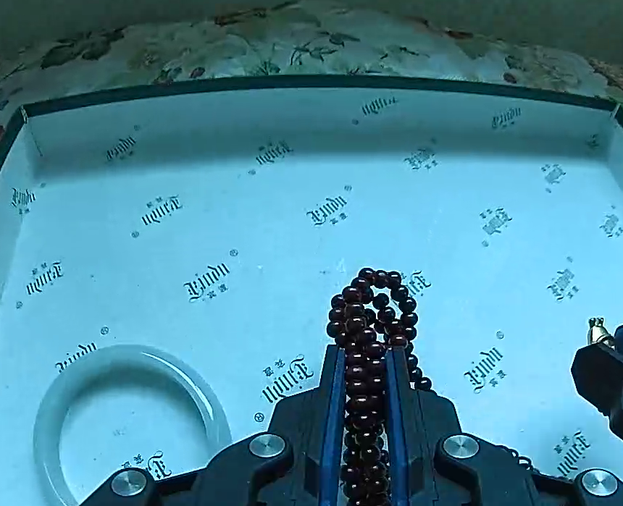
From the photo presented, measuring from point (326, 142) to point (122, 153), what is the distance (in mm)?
101

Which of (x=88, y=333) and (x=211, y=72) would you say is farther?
(x=211, y=72)

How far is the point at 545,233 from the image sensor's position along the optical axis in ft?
0.626

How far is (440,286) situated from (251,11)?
265 mm

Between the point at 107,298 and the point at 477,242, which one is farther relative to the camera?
the point at 477,242

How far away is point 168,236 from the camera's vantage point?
178 mm

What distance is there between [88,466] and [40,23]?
0.393 metres

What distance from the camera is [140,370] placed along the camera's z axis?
0.457ft

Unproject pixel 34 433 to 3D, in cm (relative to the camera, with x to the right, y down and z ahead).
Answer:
(-9.4, 5.9, 11.8)

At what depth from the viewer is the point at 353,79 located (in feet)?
0.639

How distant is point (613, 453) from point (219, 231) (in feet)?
0.598

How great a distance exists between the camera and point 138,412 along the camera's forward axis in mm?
136

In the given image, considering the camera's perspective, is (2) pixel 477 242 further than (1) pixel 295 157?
No

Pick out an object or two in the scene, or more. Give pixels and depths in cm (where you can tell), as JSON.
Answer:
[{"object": "white-lined green box", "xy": [294, 88], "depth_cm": 19.4}, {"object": "white bangle", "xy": [131, 428]}, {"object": "dark red bead necklace", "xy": [370, 320]}]

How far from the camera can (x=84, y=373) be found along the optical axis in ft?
0.442

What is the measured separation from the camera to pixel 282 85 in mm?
192

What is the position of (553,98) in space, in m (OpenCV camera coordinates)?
(0.130, -0.086, 0.208)

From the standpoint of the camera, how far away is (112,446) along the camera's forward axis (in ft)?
0.422
